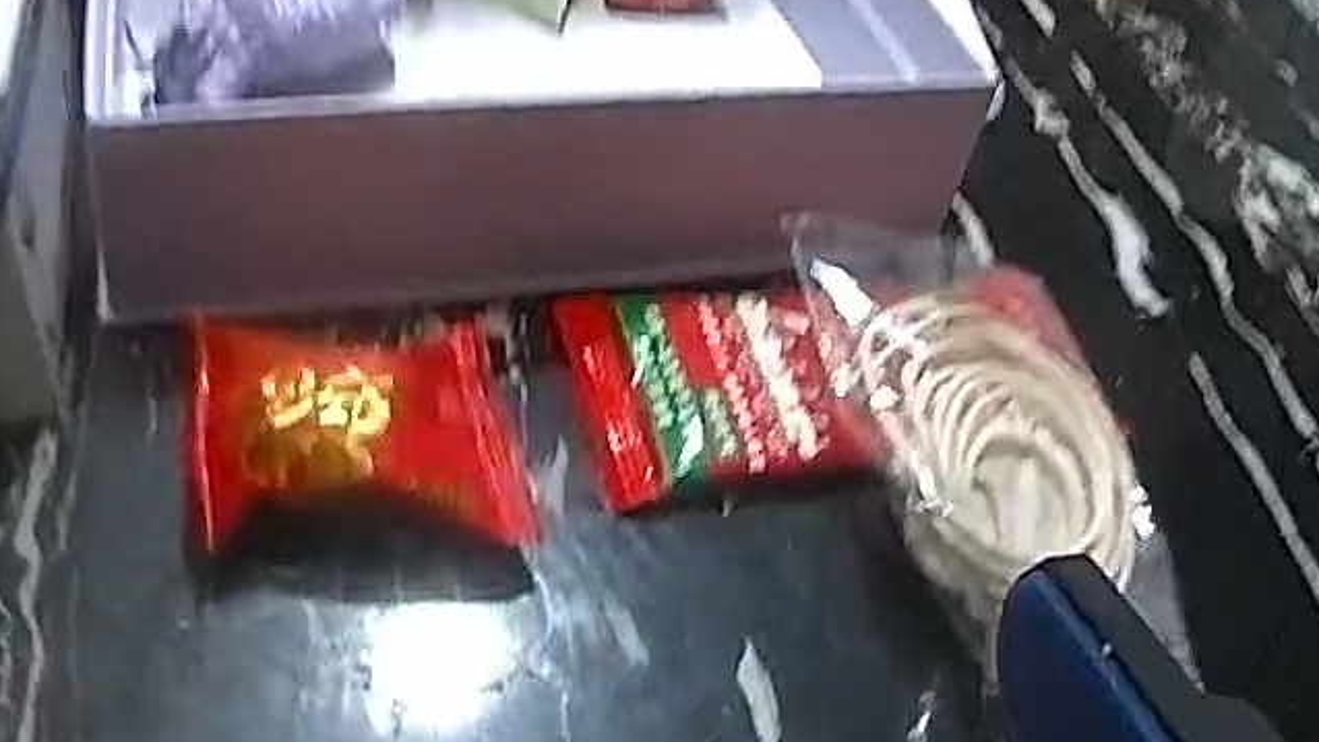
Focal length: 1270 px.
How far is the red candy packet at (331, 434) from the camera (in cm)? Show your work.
Physical span ≈ 6.5 cm
Edges: (190, 436), (515, 433)
Span in the image = √((515 - 190)² + (436 - 433)²) = 325 px
Depth = focal length · physical span / span in the image = 1270 · 6.5 / 325 = 25.4 cm
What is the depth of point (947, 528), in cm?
23.5
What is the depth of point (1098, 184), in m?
0.37
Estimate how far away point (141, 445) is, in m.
0.26
